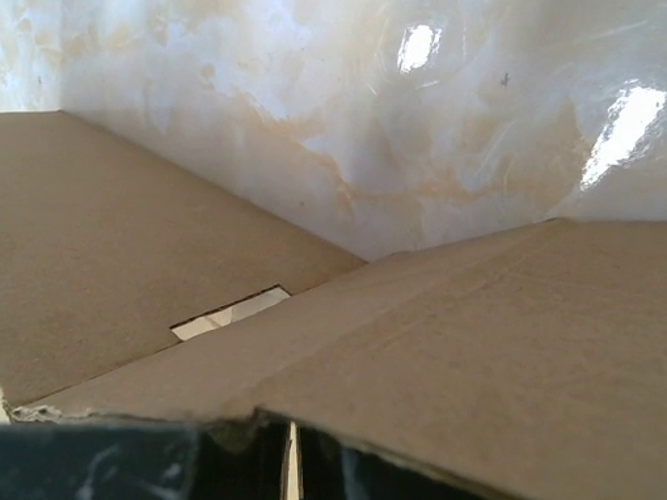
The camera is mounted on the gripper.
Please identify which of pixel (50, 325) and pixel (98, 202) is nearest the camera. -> pixel (50, 325)
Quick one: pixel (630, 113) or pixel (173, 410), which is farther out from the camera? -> pixel (630, 113)
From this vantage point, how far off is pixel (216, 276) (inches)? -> 4.6 inches
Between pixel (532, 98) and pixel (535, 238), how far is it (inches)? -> 1.1 inches
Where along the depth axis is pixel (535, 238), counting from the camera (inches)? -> 3.9 inches
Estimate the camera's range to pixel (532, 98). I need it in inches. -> 4.1 inches
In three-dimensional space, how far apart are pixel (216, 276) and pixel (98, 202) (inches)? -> 2.0 inches
